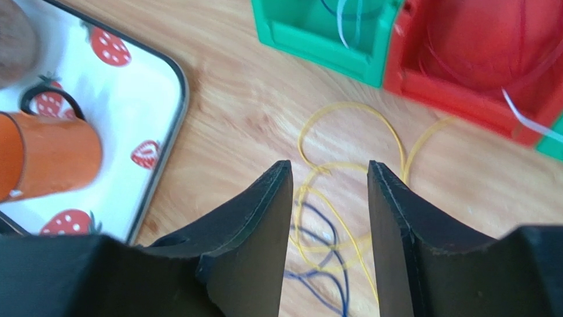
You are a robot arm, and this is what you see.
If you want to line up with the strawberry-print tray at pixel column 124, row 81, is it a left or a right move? left
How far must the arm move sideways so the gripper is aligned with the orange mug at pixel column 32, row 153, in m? left 0.277
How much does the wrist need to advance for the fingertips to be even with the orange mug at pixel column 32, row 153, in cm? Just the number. 11.7
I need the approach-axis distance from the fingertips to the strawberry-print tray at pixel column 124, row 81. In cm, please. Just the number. 22.1
